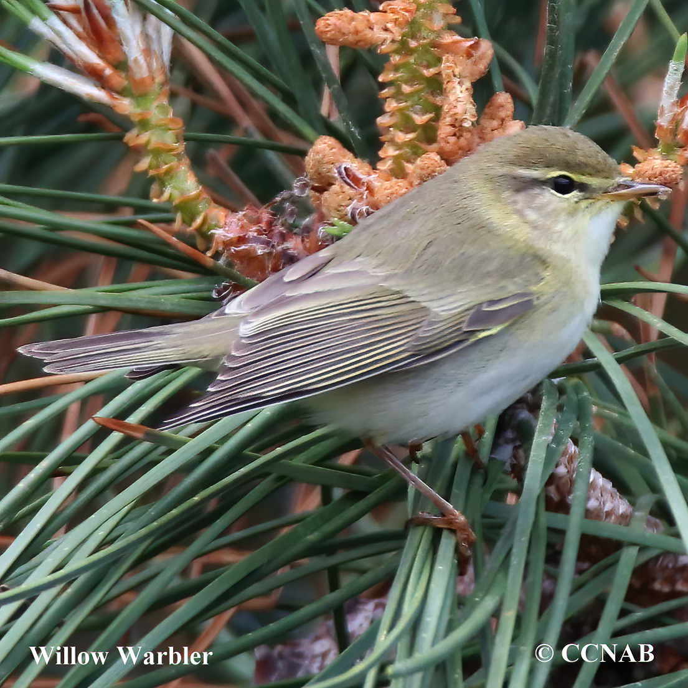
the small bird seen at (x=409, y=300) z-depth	21.5 cm.
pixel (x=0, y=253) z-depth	24.1 cm.
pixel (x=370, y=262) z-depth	21.4 cm.
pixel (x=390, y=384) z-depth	20.9 cm.
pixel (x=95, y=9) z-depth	18.4 cm.
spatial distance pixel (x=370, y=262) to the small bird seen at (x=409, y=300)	0.9 cm.
